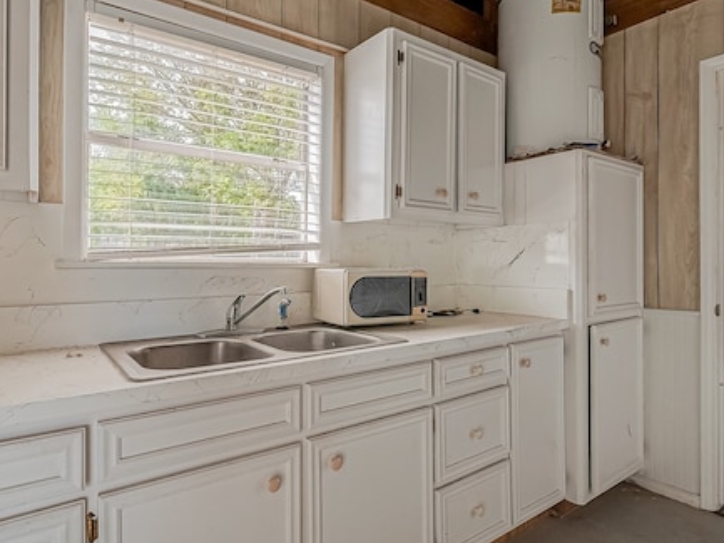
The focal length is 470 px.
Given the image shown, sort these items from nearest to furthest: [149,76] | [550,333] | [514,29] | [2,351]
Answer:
1. [2,351]
2. [149,76]
3. [550,333]
4. [514,29]

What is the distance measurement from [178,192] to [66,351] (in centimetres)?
70

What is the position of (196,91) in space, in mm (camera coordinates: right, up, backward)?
(-667, 725, -1848)

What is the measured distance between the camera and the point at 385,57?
201 centimetres

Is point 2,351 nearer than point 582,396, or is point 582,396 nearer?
point 2,351

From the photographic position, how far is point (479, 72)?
2.33 metres

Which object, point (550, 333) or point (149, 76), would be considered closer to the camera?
point (149, 76)

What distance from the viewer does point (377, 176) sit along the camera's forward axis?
6.76 ft

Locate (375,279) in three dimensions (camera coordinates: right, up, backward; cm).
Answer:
(5, -3, -202)

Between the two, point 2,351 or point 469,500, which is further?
point 469,500

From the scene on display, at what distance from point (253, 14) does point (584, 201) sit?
5.51 feet

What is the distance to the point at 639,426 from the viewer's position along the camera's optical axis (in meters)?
2.59

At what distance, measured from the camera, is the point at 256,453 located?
1.29 metres

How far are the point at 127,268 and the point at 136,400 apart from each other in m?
0.74

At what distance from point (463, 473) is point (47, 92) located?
1997 mm

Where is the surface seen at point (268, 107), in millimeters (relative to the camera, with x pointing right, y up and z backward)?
(-417, 725, -2052)

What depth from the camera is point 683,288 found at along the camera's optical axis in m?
2.49

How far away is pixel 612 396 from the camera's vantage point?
94.8 inches

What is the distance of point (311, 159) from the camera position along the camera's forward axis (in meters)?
2.19

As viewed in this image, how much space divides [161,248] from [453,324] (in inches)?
50.0

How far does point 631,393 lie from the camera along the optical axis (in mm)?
2539

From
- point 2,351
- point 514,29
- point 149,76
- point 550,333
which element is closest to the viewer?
point 2,351

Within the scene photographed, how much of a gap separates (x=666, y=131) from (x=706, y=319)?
3.21 ft
